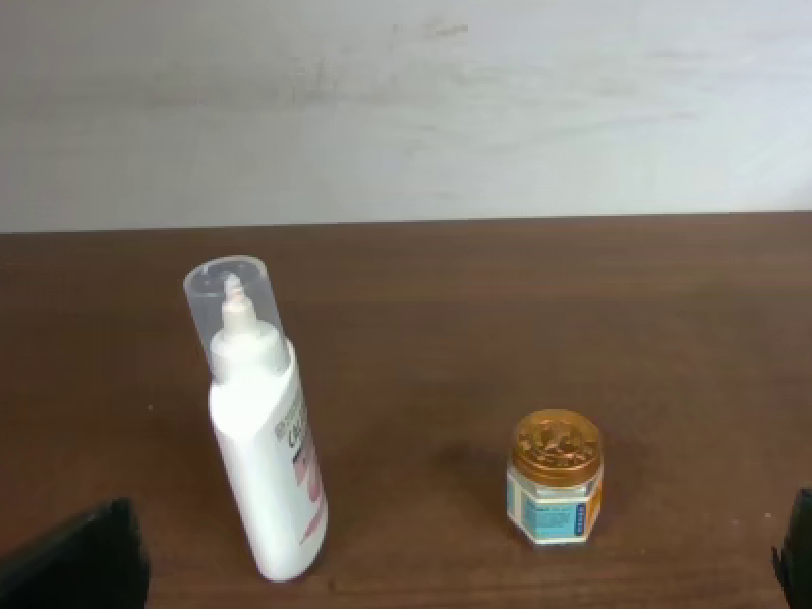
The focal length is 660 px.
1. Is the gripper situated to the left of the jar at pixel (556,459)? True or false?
True
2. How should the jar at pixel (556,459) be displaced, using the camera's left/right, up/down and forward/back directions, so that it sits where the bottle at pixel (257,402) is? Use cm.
Left: 11.4 centimeters, up: 3.1 centimeters, back: 4.1 centimeters
